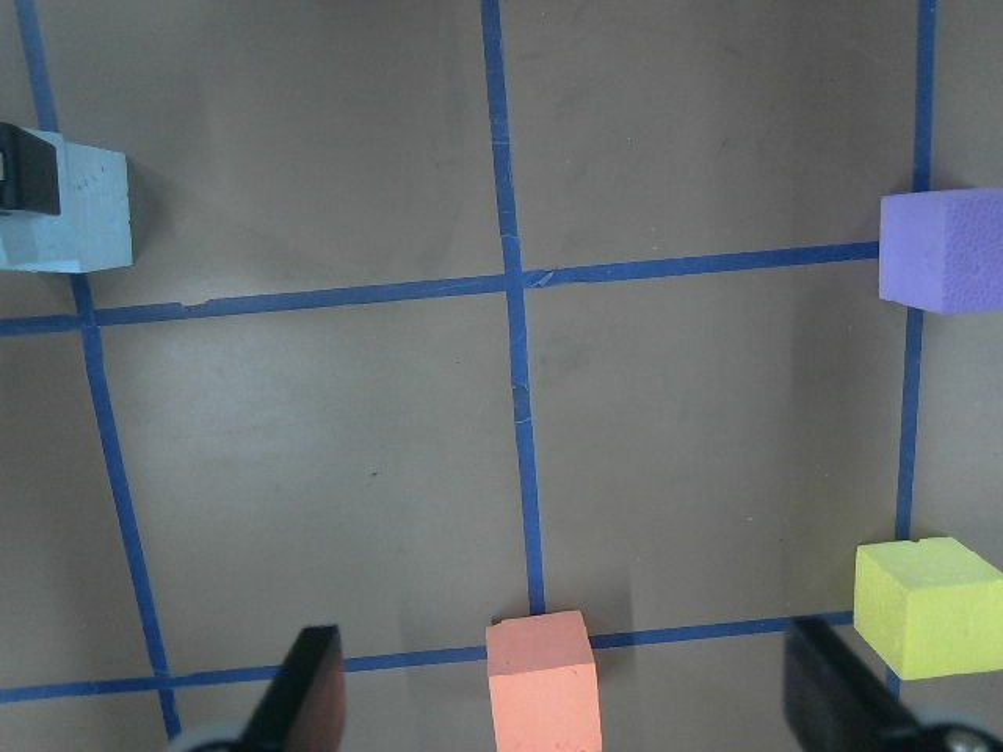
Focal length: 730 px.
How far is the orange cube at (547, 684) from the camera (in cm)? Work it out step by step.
True size ≈ 6.1 cm
Opposite edges: (489, 689), (596, 680)
Size in pixels = √((596 - 489)² + (689 - 680)²) = 107 px
Depth = focal length · true size / size in pixels = 730 · 6.1 / 107 = 41.6 cm
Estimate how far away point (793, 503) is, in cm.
45.4
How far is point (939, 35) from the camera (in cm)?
39.3
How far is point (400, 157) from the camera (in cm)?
39.8
